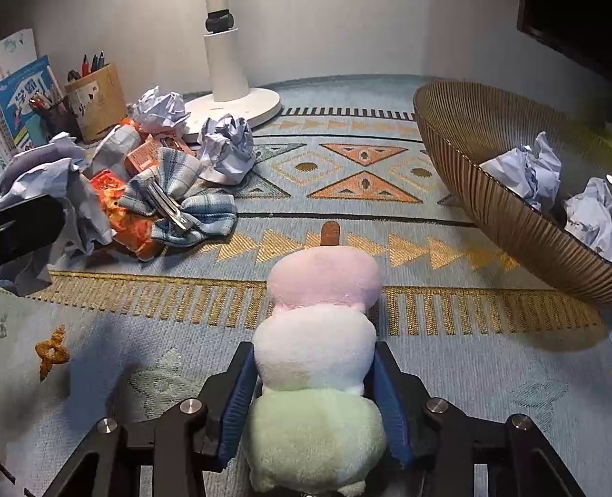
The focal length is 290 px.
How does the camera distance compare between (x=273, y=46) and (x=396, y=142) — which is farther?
(x=273, y=46)

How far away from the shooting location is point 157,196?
7.00 inches

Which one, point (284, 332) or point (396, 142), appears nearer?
point (284, 332)

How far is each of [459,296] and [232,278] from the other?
133 mm

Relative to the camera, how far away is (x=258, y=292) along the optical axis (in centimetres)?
16.2

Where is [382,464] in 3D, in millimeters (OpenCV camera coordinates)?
(32, 91, 96)

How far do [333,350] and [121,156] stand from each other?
0.25 m

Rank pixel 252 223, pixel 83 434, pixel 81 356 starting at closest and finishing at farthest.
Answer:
pixel 83 434, pixel 81 356, pixel 252 223

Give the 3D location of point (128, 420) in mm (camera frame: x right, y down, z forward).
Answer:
(-92, 85, 110)

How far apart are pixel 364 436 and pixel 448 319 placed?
88 mm

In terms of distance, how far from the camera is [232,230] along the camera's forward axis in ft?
0.65

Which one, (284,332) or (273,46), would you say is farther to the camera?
(273,46)

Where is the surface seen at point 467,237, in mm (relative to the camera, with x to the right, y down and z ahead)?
(113, -10, 184)

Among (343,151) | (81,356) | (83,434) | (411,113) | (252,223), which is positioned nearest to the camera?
(83,434)

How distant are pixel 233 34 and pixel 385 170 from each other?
26.4 cm

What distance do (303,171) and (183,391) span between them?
190 millimetres

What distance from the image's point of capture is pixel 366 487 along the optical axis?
3.55 inches

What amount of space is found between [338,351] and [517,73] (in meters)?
0.50

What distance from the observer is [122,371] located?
129 mm

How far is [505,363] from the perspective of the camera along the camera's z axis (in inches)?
4.76

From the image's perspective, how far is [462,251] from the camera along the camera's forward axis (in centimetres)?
17.6

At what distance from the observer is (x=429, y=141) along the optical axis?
0.16 metres

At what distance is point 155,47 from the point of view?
13.76 inches
